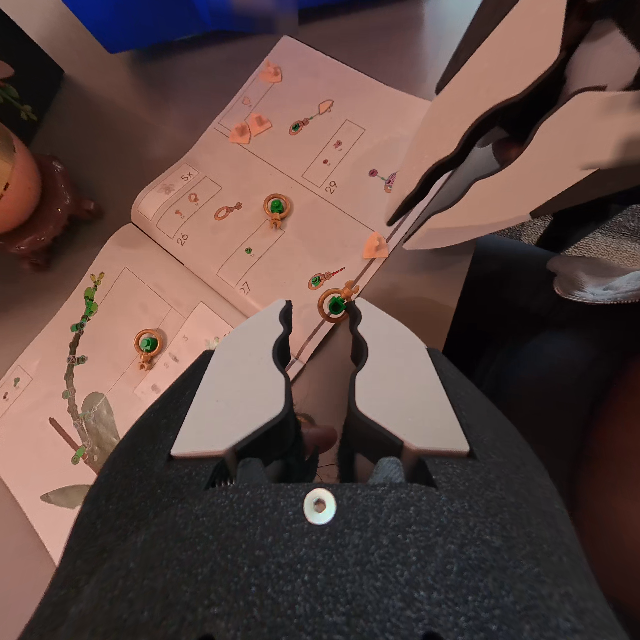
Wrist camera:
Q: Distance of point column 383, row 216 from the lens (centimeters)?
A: Around 18.4cm.
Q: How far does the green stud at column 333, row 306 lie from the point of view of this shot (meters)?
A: Around 0.144m.
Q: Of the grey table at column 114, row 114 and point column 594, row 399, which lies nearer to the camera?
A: Point column 594, row 399.
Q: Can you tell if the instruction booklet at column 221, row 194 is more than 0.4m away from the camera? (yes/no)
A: No.
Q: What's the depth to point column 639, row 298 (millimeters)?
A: Around 183mm.
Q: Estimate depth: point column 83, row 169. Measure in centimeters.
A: Around 22.6cm.
